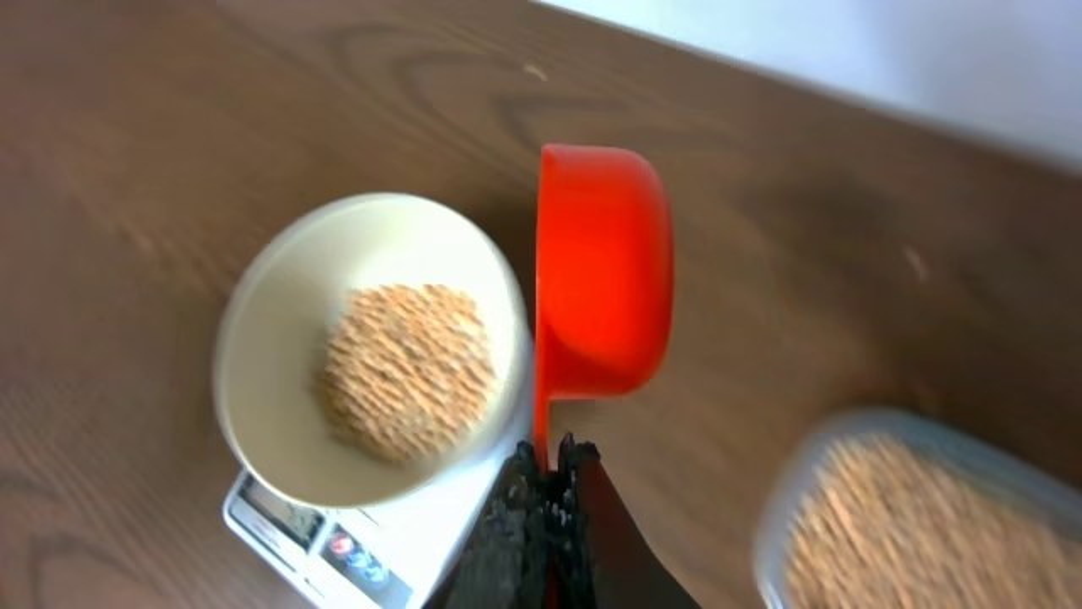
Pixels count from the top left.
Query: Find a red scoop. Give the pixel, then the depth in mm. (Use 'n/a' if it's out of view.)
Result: (602, 269), 101 mm
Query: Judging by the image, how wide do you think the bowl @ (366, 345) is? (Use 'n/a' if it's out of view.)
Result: About 171 mm across.
